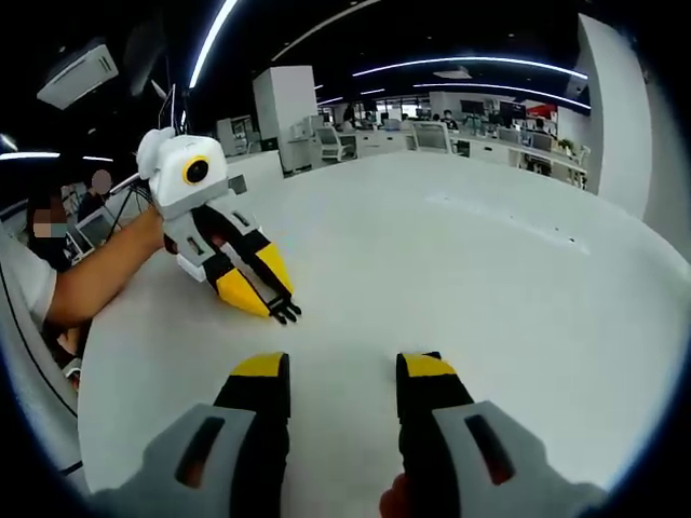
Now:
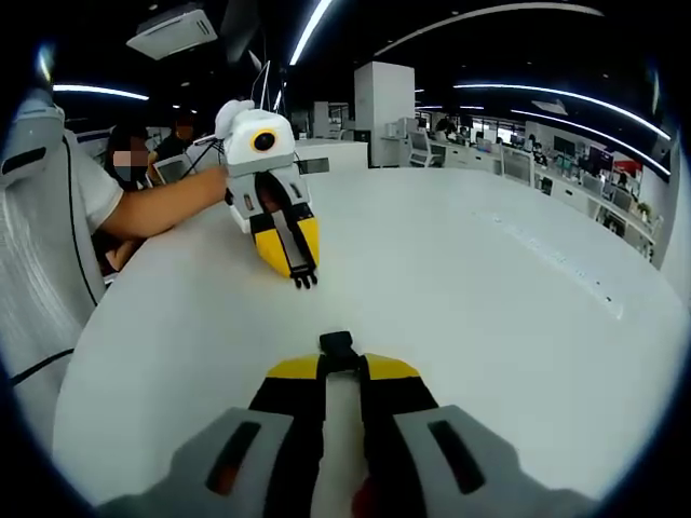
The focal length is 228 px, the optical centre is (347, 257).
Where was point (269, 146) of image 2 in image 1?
[203, 175]
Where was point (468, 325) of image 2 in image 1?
[471, 305]
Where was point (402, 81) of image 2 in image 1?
[301, 81]
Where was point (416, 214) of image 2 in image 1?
[364, 210]
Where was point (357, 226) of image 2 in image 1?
[313, 239]
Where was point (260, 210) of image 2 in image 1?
[212, 252]
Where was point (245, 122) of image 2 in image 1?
[172, 152]
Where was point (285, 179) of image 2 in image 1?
[226, 209]
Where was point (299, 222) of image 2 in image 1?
[258, 253]
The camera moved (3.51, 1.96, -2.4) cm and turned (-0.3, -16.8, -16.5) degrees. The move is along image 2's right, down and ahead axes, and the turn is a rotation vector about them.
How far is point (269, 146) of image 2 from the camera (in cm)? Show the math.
In image 1: (203, 175)
Lens distortion: too large to triangulate
Depth by eye: about 19.6 cm
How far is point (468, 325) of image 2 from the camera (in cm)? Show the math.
In image 1: (471, 305)
Lens distortion: too large to triangulate
Depth by eye: about 15.4 cm
